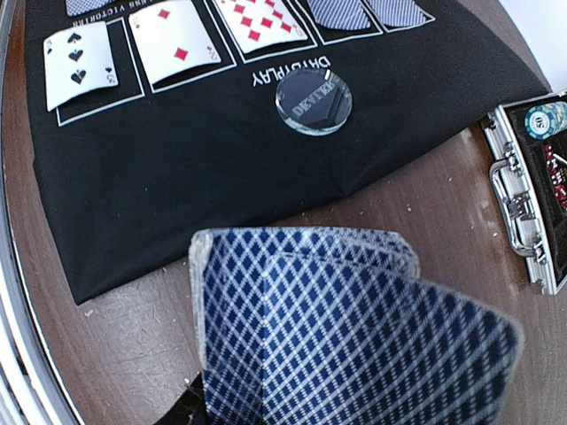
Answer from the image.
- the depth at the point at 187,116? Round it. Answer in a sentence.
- Judging by eye, the point at 187,116 is 20 cm from the camera.
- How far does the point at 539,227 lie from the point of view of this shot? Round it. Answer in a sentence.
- From the viewpoint of this photo, the point at 539,227 is 22 cm away.
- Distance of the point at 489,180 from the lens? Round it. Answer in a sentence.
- The z-distance from the camera to the point at 489,180 is 26 cm.
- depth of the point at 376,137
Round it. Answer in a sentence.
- The camera sees the point at 376,137 at a depth of 22 cm.
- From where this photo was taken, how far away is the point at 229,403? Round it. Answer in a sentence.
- From the viewpoint of this photo, the point at 229,403 is 6 cm away.
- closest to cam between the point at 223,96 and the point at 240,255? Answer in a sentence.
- Of the point at 223,96 and the point at 240,255, the one in front from the camera's view is the point at 240,255.
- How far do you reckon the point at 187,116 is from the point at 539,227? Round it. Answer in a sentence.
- distance from the point at 187,116 to the point at 539,227 is roughly 33 cm
